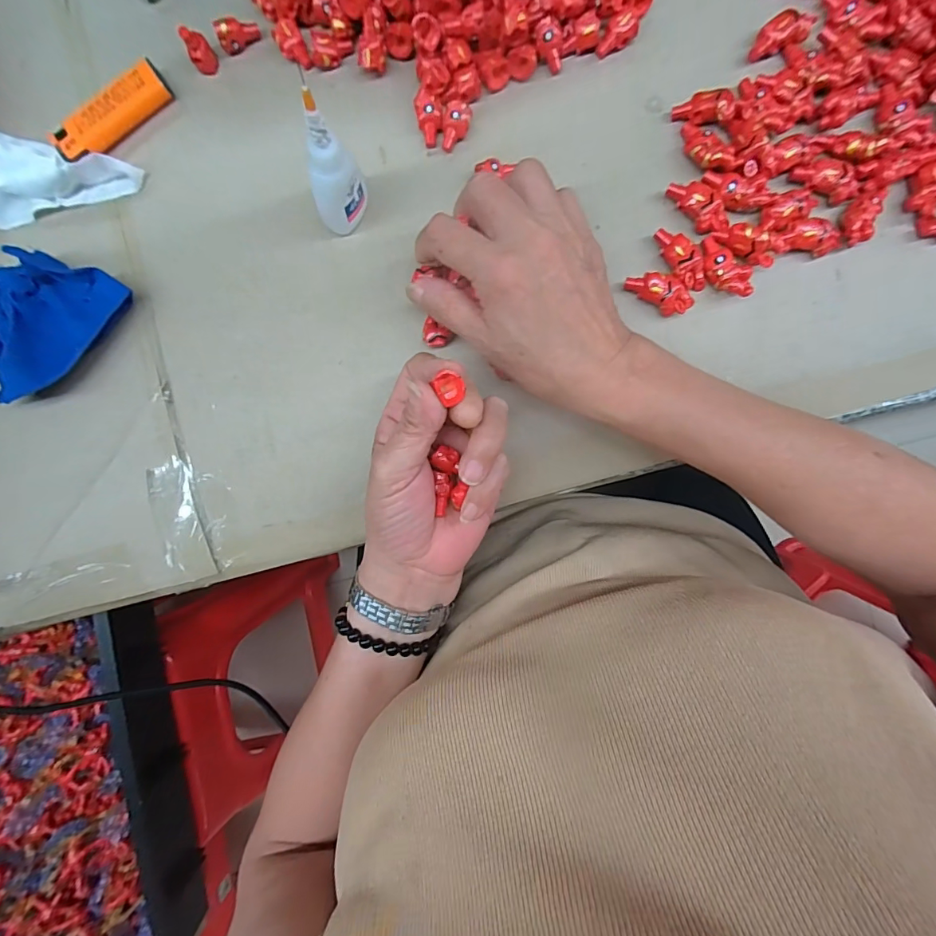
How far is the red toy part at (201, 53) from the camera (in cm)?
28.5
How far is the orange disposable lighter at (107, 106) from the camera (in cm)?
28.6
